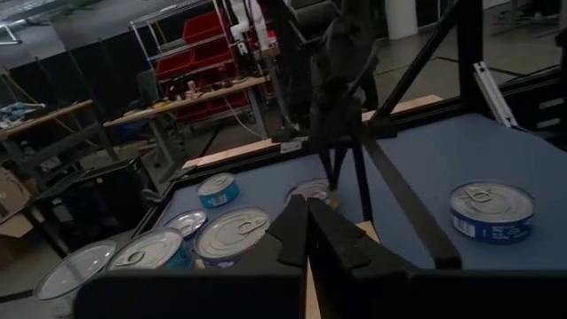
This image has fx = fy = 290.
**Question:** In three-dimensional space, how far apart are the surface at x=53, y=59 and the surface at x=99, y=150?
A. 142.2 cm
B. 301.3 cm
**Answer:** A. 142.2 cm

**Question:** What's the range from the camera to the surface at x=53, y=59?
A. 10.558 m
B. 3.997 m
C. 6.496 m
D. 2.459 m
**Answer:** B. 3.997 m

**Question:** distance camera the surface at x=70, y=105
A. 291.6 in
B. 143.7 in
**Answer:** B. 143.7 in

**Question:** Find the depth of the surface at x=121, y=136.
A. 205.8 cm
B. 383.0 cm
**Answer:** B. 383.0 cm

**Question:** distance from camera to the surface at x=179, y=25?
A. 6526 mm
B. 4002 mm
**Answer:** B. 4002 mm

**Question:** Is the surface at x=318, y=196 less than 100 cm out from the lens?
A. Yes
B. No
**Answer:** A. Yes

